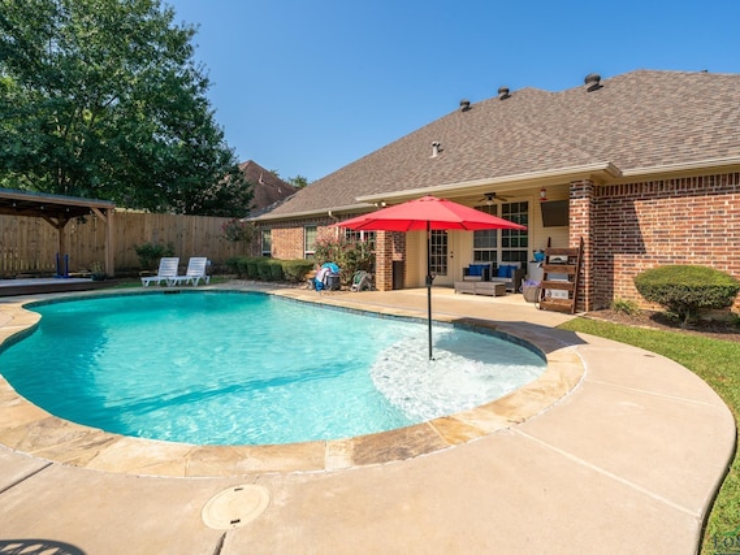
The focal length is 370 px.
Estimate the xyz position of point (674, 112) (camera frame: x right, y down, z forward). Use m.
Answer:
(7.35, -3.99, 8.72)

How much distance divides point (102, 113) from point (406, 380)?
20.9 meters

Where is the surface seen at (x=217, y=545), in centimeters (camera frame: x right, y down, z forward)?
(-68, 121, 172)

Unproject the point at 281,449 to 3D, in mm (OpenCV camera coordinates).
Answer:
(-612, 1196, 2639)

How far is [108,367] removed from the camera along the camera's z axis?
5.91 m

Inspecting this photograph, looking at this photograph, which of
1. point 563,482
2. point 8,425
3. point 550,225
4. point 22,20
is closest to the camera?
point 563,482

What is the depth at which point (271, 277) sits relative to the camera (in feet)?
52.4

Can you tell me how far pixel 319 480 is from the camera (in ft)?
7.29

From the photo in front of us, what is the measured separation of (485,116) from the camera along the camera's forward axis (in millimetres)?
14012

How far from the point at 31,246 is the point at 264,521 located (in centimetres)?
1839

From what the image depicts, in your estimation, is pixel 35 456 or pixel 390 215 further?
pixel 390 215

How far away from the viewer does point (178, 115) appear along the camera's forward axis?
2022 cm

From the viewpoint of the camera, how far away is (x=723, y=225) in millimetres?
6669

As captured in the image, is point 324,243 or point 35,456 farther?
point 324,243

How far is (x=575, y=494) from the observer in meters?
2.03

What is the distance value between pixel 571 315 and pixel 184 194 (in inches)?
835

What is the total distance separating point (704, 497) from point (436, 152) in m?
12.4

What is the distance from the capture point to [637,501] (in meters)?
1.97

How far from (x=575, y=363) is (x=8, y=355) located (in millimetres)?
8071

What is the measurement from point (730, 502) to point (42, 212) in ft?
62.4

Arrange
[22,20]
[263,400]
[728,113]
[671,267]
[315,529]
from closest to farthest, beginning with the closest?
[315,529] → [263,400] → [671,267] → [728,113] → [22,20]

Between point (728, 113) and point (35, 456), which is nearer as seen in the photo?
point (35, 456)

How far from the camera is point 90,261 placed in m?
16.1
